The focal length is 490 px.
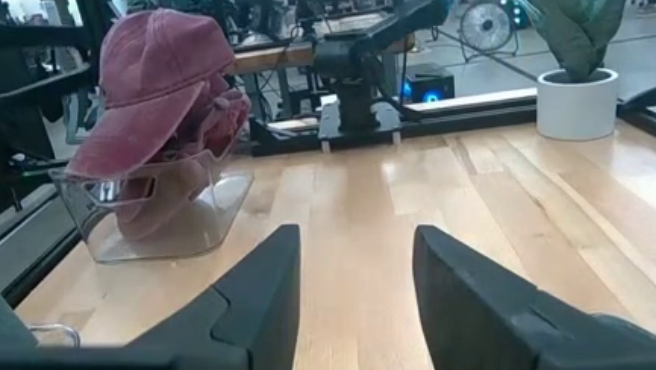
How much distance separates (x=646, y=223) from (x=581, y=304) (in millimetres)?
142

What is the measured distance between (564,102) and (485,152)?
12.0 cm

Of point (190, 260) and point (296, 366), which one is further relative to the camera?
point (190, 260)

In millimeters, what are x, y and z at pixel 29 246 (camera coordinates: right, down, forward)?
(-359, 74, 572)

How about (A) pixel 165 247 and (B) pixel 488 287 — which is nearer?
(B) pixel 488 287

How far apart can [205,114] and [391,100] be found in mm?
353

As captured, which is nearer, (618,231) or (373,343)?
(373,343)

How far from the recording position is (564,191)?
1.746ft

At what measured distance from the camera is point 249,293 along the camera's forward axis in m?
0.073

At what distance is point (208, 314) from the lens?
0.066 m

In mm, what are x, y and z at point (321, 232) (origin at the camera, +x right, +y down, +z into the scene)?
(-7, 50, 516)

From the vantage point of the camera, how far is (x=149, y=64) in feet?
1.462

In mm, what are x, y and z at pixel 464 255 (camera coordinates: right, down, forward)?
(25, 13, 90)

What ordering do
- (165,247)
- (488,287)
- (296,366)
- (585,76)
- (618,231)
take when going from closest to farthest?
(488,287) < (296,366) < (618,231) < (165,247) < (585,76)

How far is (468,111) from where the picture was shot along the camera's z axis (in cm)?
79.8

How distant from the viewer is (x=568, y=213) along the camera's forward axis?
0.487 m

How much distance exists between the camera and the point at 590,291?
370mm

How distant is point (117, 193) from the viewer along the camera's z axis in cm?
48.1

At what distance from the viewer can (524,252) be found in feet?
1.417

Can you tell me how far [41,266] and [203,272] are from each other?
8.05 inches

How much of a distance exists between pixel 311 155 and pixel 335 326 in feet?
1.327

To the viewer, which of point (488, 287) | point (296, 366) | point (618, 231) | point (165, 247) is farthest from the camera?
point (165, 247)

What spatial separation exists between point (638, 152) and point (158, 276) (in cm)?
56.5
